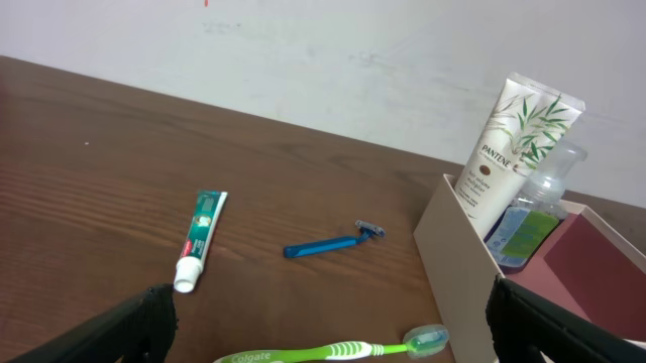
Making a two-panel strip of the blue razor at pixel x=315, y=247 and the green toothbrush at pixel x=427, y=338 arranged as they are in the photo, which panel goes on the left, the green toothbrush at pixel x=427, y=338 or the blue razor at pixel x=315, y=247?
the blue razor
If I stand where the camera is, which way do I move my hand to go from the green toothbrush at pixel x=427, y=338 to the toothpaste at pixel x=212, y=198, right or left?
left
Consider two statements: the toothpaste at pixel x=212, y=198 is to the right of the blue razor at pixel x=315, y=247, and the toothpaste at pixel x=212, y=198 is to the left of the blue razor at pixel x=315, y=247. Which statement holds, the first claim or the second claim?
the second claim
